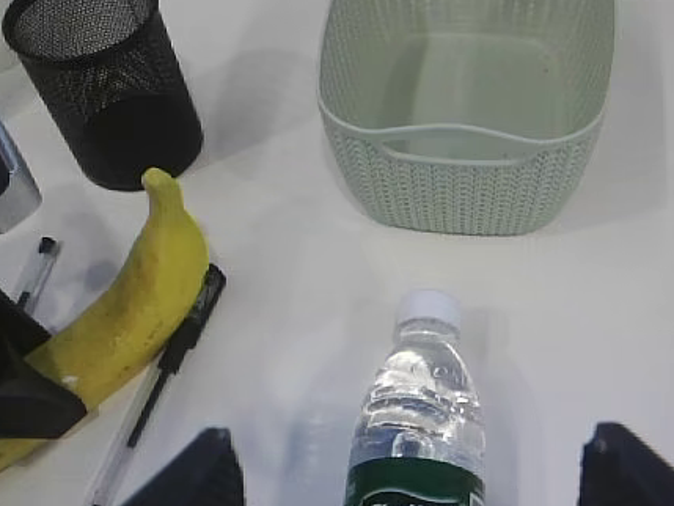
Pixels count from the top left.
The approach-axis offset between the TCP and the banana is 10 inches.
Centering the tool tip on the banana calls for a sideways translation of 5 inches left.
